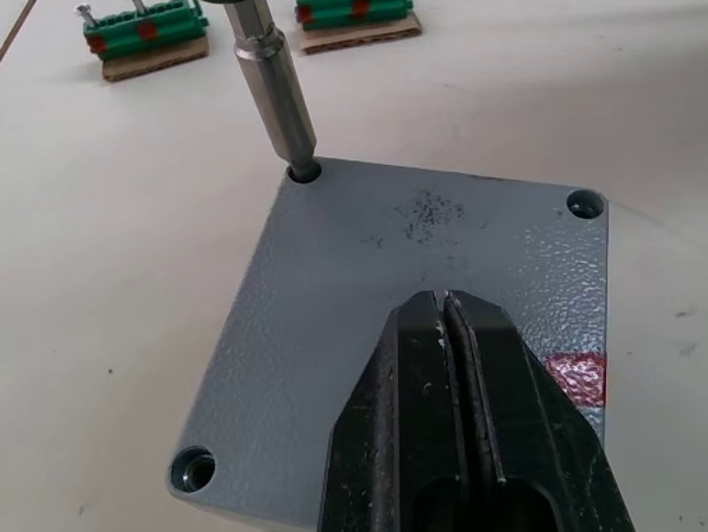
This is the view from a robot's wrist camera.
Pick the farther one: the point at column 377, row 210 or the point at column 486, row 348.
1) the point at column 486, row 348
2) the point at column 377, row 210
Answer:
2
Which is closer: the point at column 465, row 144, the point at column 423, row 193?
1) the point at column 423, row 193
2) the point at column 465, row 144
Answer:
1
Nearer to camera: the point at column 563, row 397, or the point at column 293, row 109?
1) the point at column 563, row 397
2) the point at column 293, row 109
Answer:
1
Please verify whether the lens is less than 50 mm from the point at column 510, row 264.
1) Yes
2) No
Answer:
2
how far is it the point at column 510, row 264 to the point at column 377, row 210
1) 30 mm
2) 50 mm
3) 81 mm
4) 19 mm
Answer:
1
